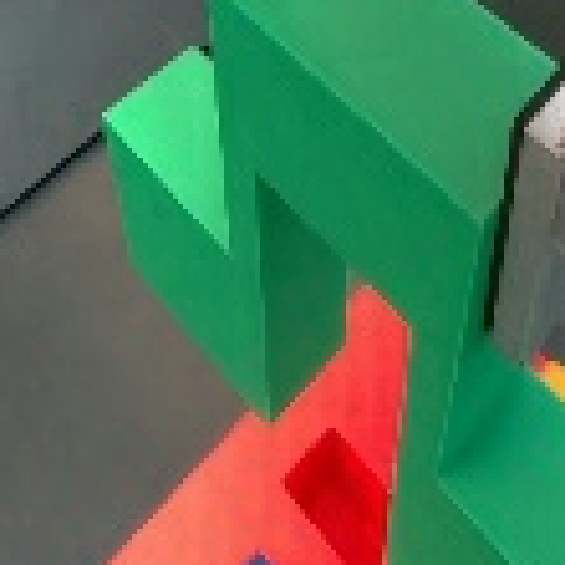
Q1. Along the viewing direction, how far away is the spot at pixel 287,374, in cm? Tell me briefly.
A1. Around 20.8 centimeters.

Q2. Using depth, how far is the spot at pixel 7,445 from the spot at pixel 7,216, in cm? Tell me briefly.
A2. 12.6 centimeters

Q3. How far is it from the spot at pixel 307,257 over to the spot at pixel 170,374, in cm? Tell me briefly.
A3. ~28.8 centimeters

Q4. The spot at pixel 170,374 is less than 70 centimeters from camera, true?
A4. yes

